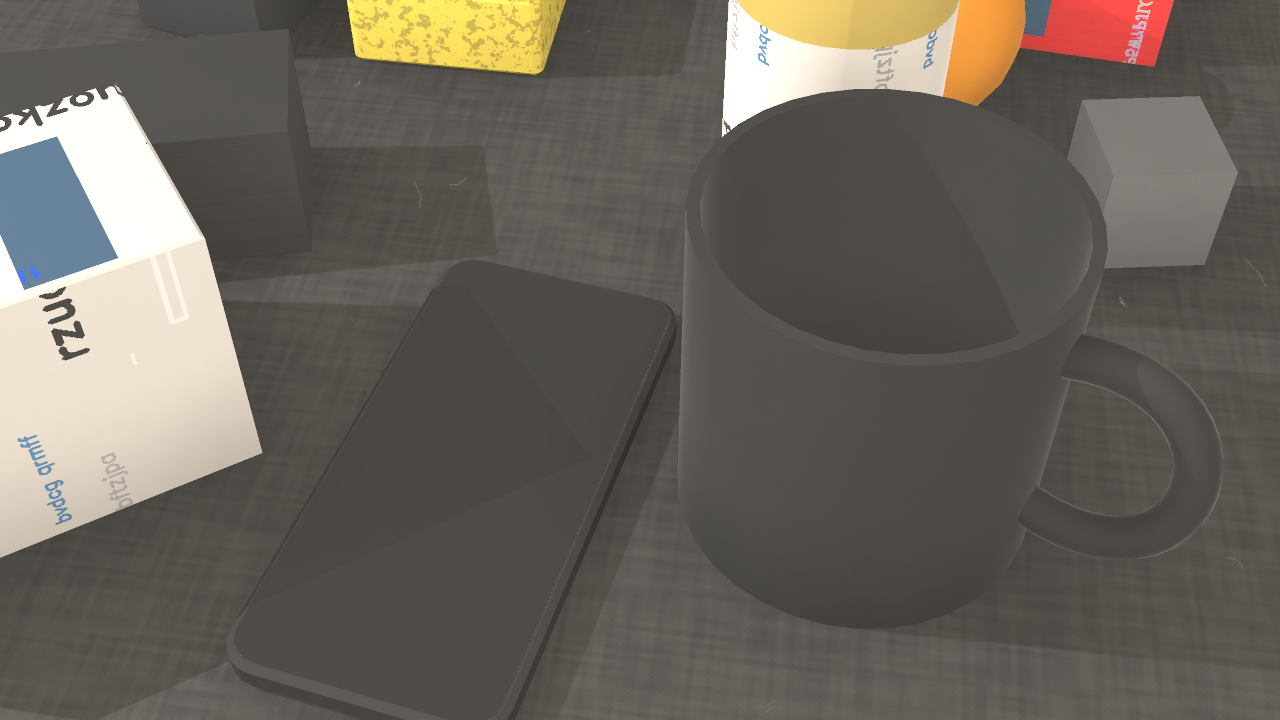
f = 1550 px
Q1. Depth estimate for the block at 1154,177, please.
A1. 420 mm

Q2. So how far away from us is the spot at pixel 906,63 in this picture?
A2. 372 mm

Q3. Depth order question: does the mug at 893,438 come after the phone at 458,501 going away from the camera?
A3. no

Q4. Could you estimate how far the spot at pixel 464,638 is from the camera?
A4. 347 mm

